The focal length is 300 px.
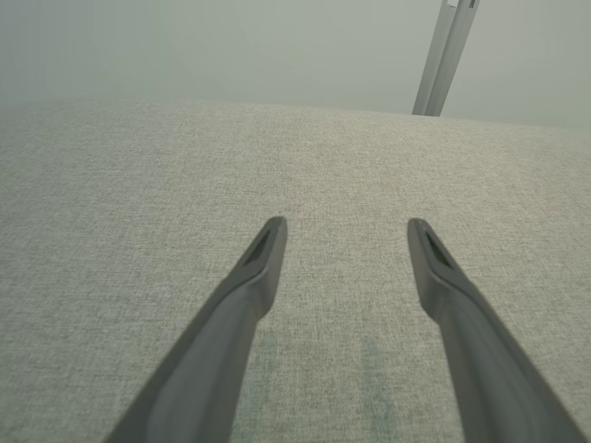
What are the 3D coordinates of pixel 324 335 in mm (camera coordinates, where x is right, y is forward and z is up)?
(15, 146, -55)

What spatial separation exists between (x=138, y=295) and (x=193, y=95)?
0.601 meters

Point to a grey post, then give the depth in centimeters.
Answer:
[444,56], 57.2 centimeters

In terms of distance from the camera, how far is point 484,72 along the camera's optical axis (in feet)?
1.921

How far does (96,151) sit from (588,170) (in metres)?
0.462

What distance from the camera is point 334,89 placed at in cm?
62.8

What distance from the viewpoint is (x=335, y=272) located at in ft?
0.559

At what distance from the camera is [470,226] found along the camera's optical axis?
195mm

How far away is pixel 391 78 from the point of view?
0.603m

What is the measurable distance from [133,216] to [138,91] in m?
0.577

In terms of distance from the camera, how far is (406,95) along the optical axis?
626 mm

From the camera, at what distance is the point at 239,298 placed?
7.6 centimetres

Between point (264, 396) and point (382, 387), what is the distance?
51 mm

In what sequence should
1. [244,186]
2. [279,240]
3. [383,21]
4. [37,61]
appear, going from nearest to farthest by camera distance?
[279,240], [244,186], [383,21], [37,61]

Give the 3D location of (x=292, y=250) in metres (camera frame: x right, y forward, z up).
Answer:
(-0.001, 0.182, -0.017)

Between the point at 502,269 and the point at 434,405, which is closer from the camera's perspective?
the point at 434,405

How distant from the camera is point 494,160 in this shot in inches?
10.37

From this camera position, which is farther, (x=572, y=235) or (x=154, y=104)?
(x=154, y=104)
